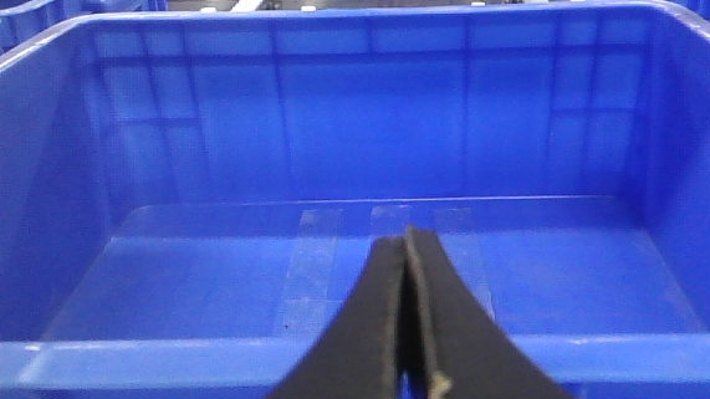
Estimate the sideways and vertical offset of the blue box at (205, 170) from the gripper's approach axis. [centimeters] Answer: The sideways and vertical offset from the gripper's axis to the blue box at (205, 170) is 14.7 centimetres left and 13.5 centimetres down.
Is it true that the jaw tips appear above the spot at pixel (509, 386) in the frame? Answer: Yes.
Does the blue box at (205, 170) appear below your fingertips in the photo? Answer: No.
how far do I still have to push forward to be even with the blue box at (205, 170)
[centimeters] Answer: Measured along the approach axis, the fingertips are short of the blue box at (205, 170) by 32.9 centimetres.
